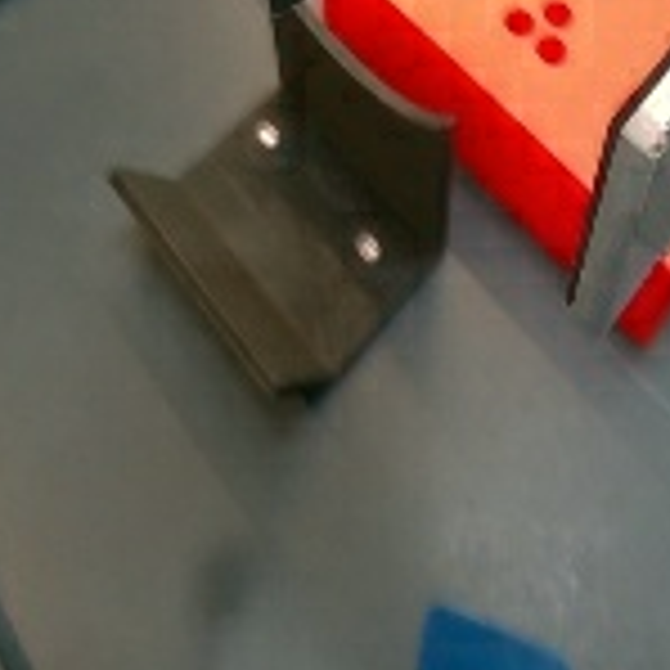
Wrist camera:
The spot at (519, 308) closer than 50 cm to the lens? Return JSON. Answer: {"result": true}
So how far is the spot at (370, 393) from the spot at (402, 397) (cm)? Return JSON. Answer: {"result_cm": 1.4}
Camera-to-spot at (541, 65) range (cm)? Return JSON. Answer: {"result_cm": 31.8}
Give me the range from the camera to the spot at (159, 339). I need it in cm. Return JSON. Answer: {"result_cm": 33.9}
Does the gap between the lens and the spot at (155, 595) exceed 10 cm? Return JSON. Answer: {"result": true}
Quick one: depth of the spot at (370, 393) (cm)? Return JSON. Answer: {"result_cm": 32.0}
